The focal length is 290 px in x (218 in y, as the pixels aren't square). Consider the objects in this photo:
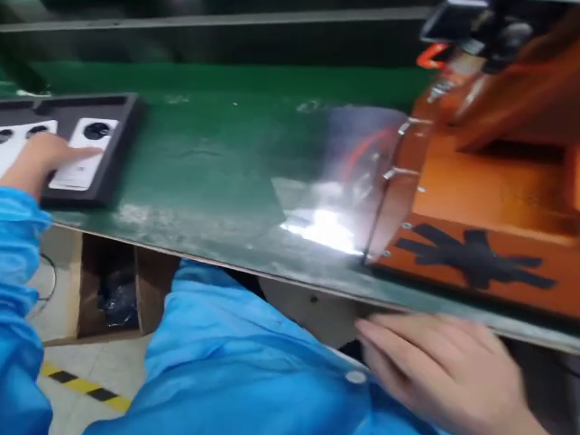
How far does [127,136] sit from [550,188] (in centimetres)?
50.9

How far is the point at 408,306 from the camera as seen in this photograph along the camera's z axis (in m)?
0.401

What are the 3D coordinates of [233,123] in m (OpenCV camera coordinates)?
(-0.091, -0.209, 0.468)

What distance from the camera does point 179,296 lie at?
52.3cm

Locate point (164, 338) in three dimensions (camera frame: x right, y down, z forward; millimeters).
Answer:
(-214, 280, 490)

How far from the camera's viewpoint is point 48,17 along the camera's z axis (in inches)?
34.23

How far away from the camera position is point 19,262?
0.253 meters

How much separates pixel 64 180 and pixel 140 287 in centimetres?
40.3

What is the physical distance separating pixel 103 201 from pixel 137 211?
5.6cm

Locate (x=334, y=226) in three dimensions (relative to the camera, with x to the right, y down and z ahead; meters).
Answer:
(0.066, 0.019, 0.549)

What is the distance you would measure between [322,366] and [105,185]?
419 millimetres

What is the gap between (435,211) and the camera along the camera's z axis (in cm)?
32.4

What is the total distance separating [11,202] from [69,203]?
0.123 metres

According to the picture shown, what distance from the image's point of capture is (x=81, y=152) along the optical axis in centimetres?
36.9

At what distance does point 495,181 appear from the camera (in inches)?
13.47

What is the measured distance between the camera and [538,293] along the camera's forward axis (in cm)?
35.2

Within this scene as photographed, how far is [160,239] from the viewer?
38.4cm
